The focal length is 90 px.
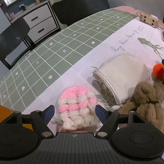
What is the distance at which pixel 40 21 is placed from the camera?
4.451ft

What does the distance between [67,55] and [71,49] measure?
29mm

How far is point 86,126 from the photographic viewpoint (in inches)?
6.10

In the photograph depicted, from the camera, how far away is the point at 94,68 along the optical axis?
25.5 cm

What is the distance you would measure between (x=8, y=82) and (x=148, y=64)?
502mm

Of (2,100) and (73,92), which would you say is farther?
(2,100)

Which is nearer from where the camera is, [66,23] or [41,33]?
[66,23]

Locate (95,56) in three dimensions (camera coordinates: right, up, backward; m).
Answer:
(0.042, 0.076, -0.276)

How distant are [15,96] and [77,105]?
8.90 inches

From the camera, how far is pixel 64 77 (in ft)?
0.85

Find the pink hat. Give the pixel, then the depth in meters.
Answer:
(77, 104), 0.177 meters

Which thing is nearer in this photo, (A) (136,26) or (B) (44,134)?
(B) (44,134)

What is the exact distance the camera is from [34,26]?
134.2 cm

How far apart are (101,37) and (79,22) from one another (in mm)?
183

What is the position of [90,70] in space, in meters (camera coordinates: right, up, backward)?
(0.024, 0.032, -0.255)

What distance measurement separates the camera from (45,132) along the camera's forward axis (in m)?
0.06

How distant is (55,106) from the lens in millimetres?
220

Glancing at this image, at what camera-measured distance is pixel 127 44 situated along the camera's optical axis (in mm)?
284
